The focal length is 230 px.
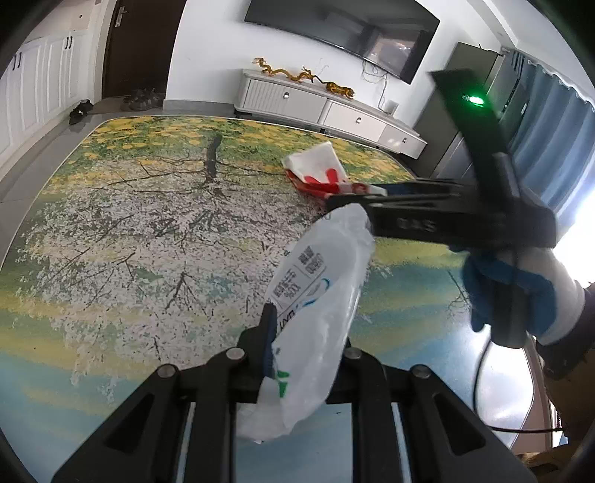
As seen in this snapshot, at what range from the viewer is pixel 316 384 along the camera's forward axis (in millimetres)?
65

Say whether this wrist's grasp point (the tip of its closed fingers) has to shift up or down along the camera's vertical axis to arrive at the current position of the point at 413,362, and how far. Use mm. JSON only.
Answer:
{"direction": "down", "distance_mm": 50}

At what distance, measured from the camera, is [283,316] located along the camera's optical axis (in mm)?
101

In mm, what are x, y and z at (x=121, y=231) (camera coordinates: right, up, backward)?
(-131, 15, -136)

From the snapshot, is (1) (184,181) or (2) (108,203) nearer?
(2) (108,203)

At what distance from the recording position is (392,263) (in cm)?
20.8

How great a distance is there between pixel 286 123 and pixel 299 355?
74.12 inches

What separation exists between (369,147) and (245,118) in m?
1.369

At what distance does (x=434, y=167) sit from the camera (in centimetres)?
186.3

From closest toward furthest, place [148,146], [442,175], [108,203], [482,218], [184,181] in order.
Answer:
1. [482,218]
2. [108,203]
3. [184,181]
4. [148,146]
5. [442,175]

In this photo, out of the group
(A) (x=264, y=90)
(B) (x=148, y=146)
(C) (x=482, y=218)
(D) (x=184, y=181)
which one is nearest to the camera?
(C) (x=482, y=218)

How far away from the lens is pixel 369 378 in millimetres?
65

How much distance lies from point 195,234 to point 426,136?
255.3 cm

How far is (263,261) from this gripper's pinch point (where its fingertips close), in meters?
0.047

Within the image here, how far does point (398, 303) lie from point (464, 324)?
3.86 inches

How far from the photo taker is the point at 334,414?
0.342ft

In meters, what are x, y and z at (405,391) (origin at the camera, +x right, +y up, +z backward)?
(0.040, -0.050, -0.063)

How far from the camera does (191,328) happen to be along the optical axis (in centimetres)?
11.4

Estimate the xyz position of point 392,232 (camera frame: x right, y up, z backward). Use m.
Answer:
(0.055, 0.010, -0.120)

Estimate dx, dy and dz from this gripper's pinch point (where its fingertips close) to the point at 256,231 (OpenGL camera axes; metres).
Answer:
(-0.030, 0.050, -0.049)

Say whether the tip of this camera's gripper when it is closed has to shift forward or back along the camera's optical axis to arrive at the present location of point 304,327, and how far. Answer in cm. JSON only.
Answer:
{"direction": "back", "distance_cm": 5.5}

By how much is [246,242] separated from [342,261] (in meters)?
0.098

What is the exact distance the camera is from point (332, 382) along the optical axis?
6.6 centimetres

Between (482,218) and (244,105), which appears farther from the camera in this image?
(244,105)

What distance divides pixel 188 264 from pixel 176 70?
1.938 metres

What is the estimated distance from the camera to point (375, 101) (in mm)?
1751
